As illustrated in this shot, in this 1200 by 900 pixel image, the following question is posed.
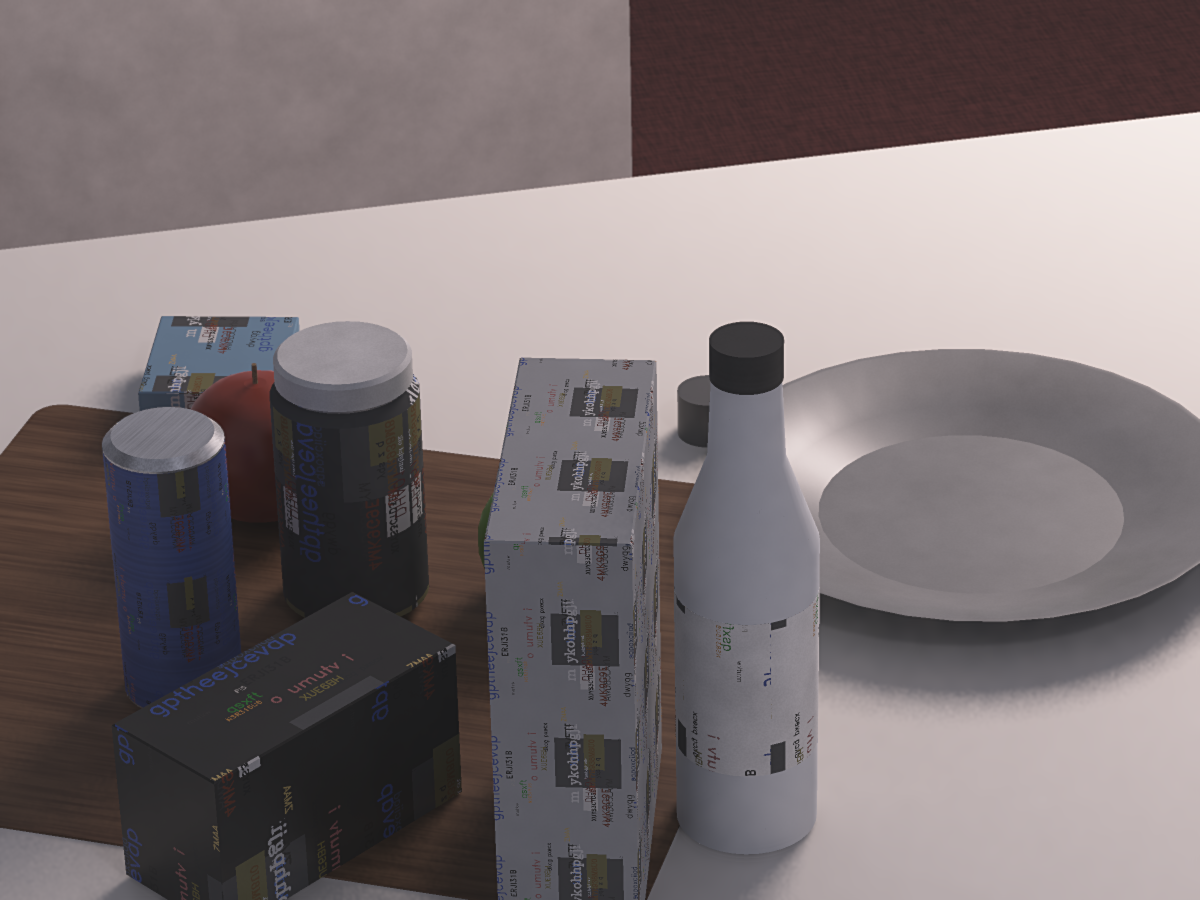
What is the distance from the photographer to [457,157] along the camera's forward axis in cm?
352.5

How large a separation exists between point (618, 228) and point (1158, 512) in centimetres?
41.3

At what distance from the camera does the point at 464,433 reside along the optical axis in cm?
198.5

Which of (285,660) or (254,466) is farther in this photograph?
(254,466)

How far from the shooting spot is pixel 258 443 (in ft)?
6.134

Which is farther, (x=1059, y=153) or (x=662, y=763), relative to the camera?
(x=1059, y=153)

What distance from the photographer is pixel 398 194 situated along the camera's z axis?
353.1 centimetres

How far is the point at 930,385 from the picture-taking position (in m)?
1.985

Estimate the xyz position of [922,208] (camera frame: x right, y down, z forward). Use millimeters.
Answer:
(178, -133, 2189)

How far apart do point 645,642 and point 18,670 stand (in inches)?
13.53

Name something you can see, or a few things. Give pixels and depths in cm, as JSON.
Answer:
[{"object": "can", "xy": [170, 548], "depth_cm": 172.0}, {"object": "jar", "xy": [349, 468], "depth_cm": 177.8}]

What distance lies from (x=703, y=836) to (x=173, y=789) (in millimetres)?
227

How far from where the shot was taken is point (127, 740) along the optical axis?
1.626m

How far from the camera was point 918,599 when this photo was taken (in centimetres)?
182.4

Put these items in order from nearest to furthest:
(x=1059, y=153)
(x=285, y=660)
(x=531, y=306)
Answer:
1. (x=285, y=660)
2. (x=531, y=306)
3. (x=1059, y=153)

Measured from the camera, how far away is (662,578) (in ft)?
6.112

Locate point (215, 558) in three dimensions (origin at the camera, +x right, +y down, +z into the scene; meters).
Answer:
(-0.168, 0.047, 1.734)

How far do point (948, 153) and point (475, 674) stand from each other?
1.913 ft
